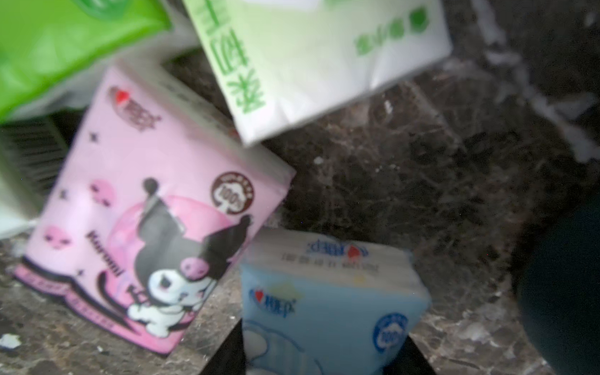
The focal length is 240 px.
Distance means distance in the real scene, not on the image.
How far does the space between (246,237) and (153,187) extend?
26 millimetres

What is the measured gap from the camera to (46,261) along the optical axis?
0.238 feet

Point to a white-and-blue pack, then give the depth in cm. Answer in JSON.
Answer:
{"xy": [330, 301], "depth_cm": 5.9}

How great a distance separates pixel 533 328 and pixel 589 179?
2.28 inches

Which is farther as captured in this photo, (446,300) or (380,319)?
(446,300)

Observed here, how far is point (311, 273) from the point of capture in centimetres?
6.1

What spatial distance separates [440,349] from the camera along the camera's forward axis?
4.47 inches

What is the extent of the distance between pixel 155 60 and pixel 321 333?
0.09 metres

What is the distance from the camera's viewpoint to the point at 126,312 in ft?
0.25

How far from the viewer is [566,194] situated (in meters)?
0.09

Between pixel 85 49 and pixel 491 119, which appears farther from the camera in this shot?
pixel 491 119

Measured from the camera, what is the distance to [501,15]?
7.2 cm

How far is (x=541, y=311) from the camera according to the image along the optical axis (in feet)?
0.27

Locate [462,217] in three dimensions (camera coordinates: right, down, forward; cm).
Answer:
(6.5, 1.1, 9.3)

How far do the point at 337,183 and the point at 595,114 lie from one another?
9.4 cm

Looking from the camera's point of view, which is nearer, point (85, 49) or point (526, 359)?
point (85, 49)

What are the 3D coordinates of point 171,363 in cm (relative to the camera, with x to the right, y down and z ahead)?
(-6.3, 8.1, 12.4)

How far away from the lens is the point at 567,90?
3.04 inches
